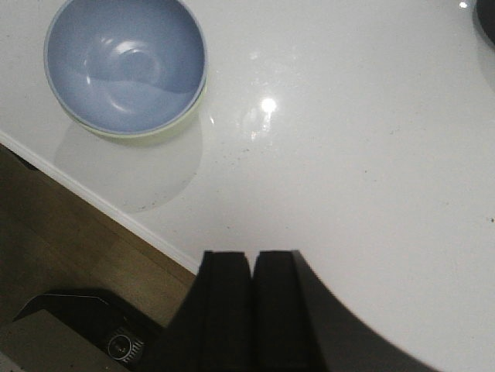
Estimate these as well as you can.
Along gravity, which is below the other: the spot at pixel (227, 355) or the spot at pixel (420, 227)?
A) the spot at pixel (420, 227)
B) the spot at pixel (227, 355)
A
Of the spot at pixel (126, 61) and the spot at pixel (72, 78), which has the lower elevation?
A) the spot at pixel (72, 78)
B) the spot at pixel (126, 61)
B
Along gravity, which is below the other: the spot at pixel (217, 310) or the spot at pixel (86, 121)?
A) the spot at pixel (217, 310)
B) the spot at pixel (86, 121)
B
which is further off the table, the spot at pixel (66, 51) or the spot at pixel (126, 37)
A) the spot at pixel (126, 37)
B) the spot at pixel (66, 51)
B
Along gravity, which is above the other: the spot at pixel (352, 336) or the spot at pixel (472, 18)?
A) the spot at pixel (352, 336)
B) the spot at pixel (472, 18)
A
